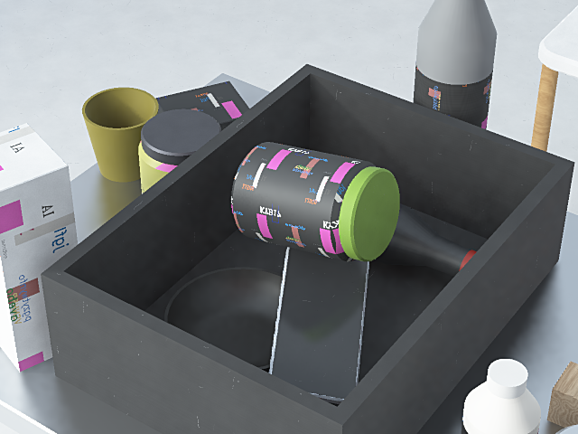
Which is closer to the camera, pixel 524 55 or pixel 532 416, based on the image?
pixel 532 416

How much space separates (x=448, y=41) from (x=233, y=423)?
0.434 m

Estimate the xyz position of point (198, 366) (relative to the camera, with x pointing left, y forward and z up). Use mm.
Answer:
(72, 1078, -118)

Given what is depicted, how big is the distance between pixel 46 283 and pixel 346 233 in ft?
0.840

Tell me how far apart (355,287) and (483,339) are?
12.4 centimetres

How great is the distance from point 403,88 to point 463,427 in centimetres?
192.7

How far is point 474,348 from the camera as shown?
121.5 centimetres

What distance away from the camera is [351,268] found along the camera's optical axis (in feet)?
4.083

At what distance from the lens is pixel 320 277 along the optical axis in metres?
1.232

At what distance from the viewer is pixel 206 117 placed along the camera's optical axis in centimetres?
136.3

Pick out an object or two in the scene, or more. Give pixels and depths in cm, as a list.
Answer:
- cup (118, 142): 139.7 cm
- jar (315, 202): 116.7 cm

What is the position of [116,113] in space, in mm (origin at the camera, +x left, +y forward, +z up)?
(184, 1456, 110)

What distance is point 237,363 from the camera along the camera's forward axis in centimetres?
105.9

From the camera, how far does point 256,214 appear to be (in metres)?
1.204

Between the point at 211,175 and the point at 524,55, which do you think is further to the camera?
the point at 524,55

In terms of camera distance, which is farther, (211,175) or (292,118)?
(292,118)

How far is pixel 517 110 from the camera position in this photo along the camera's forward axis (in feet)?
9.426

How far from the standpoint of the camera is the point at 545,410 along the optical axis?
118.6 cm
